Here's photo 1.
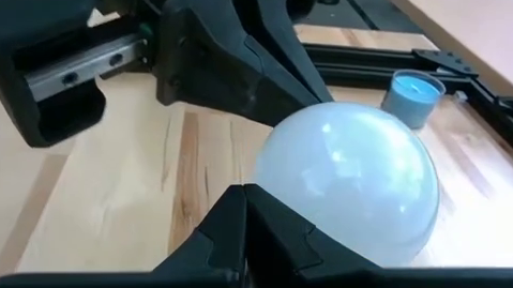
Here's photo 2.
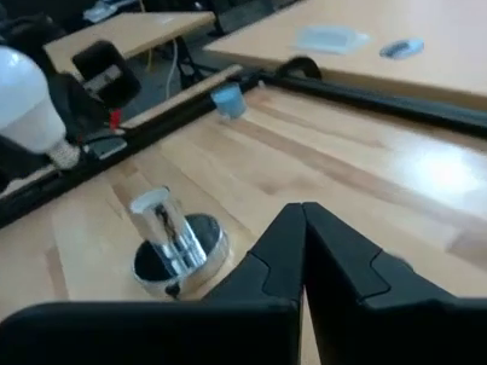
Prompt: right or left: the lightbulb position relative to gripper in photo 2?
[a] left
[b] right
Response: a

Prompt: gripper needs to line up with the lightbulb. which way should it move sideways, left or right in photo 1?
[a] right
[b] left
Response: a

